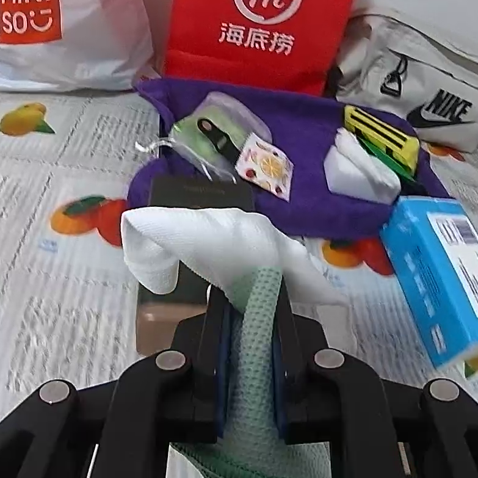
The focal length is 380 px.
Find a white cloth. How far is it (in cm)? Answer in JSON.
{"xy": [351, 171], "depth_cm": 39.0}
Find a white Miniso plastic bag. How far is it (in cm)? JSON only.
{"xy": [54, 5], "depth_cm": 31.9}
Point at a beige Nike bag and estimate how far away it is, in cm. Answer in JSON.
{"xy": [399, 66], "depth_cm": 49.6}
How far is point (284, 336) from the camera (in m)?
0.088
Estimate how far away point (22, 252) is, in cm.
26.0
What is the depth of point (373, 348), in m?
0.276
